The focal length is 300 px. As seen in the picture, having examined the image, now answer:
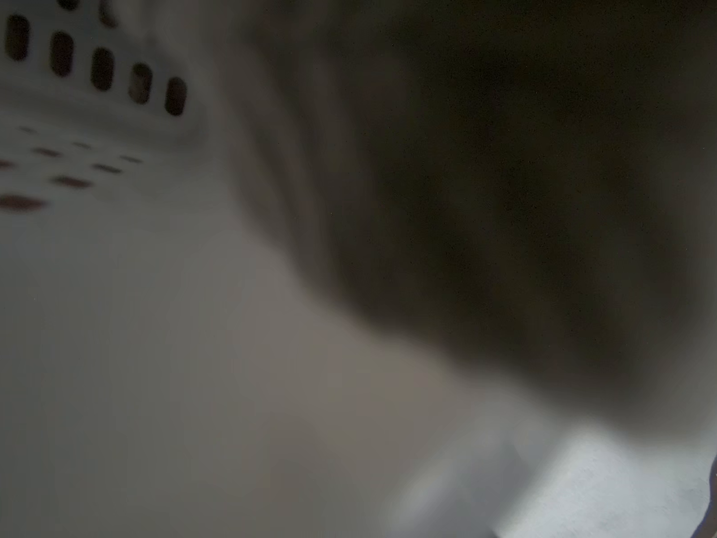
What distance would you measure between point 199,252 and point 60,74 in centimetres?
5.9

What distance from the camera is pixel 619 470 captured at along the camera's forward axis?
0.760 ft

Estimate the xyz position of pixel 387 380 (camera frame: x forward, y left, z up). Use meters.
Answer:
(0.145, -0.013, -0.050)

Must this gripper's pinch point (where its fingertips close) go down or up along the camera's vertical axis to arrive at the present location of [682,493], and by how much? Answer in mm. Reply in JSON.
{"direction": "down", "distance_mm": 127}

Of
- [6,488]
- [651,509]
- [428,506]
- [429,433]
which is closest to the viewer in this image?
[428,506]

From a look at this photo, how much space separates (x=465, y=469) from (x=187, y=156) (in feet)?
0.656

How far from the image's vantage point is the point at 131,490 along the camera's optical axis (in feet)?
0.369

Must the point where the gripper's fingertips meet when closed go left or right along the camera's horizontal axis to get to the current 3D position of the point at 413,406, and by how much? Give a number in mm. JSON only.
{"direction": "right", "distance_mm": 34}

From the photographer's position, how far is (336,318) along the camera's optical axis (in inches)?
5.10

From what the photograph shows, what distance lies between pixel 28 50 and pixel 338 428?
16.2 cm

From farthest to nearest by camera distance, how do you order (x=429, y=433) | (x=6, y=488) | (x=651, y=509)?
(x=651, y=509) → (x=429, y=433) → (x=6, y=488)

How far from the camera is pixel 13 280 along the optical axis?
8.6 cm

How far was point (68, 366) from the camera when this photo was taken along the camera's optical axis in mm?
97

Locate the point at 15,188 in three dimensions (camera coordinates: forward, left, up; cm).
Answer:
(8.1, 9.9, 2.2)

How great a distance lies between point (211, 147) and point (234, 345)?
0.069 metres

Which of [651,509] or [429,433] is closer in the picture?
[429,433]

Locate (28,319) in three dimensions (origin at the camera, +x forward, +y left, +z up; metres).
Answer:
(0.090, 0.106, -0.015)

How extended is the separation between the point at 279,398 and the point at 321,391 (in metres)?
0.019

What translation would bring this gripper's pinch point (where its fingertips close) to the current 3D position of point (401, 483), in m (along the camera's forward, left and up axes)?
(0.067, -0.029, -0.055)

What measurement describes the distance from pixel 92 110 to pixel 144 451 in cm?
11.3

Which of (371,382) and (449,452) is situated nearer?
(371,382)

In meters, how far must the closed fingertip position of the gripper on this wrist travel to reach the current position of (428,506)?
0.036

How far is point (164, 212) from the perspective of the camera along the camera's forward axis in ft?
0.322

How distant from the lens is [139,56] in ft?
0.281

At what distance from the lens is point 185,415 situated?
0.376ft

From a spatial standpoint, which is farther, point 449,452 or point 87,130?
point 449,452

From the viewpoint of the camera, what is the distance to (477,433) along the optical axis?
0.570 feet
